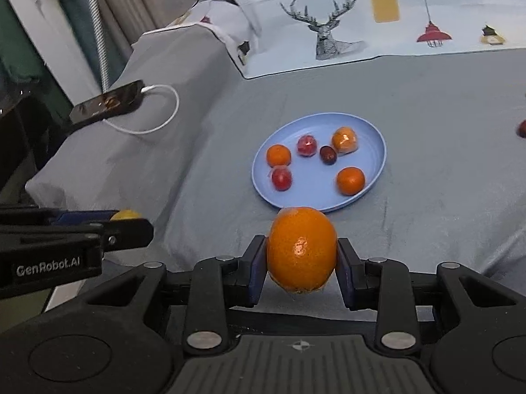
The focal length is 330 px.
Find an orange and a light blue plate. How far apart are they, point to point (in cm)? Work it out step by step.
Orange: pixel (301, 246), depth: about 12.6 cm
Light blue plate: pixel (313, 187), depth: about 47.3 cm
Difference across the image: about 1.6 cm
Depth difference = 47.3 - 12.6 = 34.7 cm
Distance = sqrt(difference across the image^2 + depth difference^2) = sqrt(1.6^2 + 34.7^2) = 34.7 cm
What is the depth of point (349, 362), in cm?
5.2
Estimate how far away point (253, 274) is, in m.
0.10
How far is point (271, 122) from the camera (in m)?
0.62
